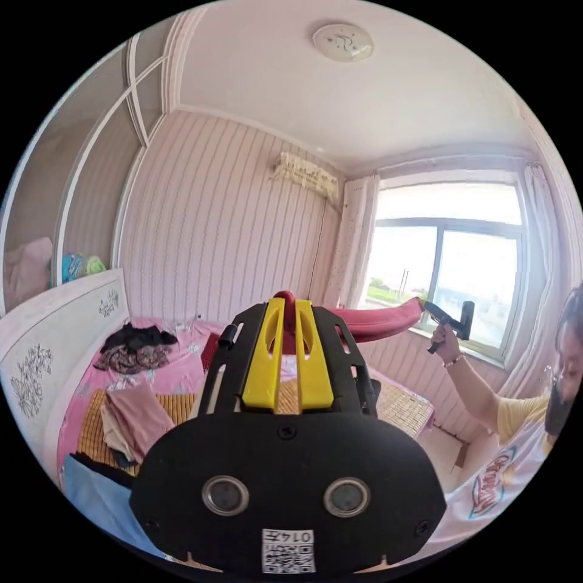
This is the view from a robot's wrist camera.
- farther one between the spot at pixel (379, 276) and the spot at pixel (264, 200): the spot at pixel (379, 276)
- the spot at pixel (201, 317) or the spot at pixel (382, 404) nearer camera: the spot at pixel (382, 404)
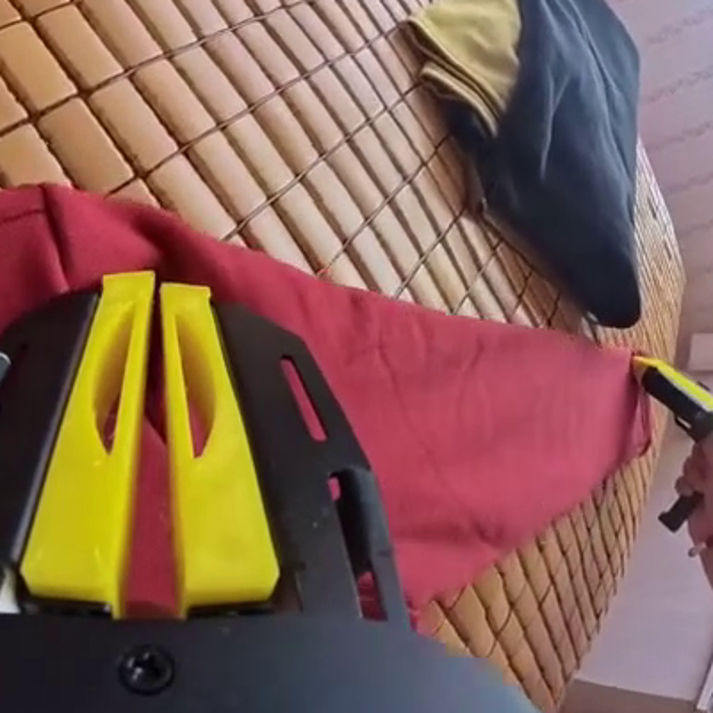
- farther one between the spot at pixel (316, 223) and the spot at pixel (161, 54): the spot at pixel (316, 223)
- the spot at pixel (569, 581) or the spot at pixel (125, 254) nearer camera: the spot at pixel (125, 254)
